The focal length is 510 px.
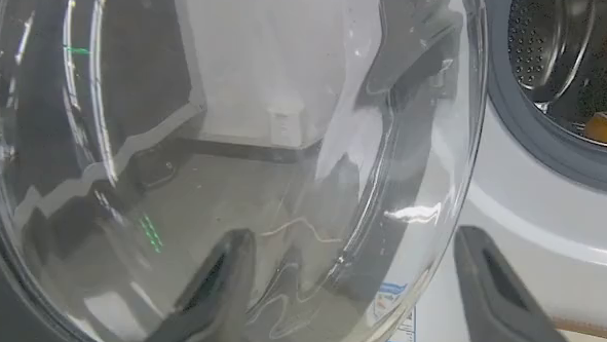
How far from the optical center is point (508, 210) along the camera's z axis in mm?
543

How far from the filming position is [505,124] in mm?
503

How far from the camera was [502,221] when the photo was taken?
0.539 meters

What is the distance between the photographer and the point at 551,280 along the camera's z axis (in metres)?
0.544

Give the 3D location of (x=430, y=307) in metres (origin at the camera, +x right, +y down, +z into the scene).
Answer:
(0.166, 0.180, 0.632)

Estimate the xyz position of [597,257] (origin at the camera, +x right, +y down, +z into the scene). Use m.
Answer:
(0.322, 0.094, 0.512)

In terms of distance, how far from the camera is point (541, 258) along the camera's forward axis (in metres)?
0.535

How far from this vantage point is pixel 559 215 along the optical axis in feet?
1.711

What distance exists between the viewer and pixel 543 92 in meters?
0.831

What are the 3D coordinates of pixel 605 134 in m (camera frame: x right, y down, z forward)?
(0.419, -0.053, 0.658)

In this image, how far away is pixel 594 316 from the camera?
539 mm

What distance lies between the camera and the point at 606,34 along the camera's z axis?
0.754m
